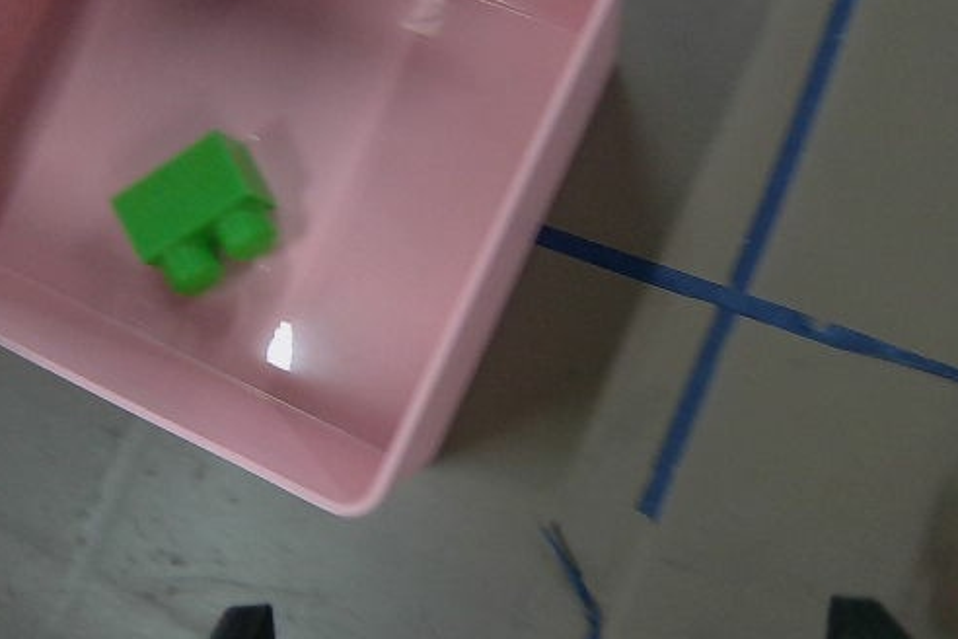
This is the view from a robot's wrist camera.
### How far into the scene is the green studded plastic brick, counting from the camera in cm? Roughly is fine. Don't use digits.
forty-two centimetres

### 10 centimetres wide hole, the green studded plastic brick pass or not
yep

